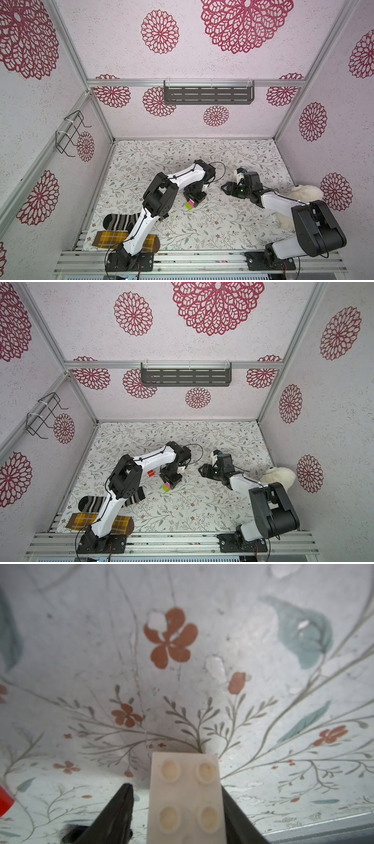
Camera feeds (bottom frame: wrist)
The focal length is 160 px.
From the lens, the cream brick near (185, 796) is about 72 millimeters away.
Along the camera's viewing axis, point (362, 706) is 72 millimeters out.
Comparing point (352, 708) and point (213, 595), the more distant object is point (352, 708).
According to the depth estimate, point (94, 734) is 68 millimeters from the camera.
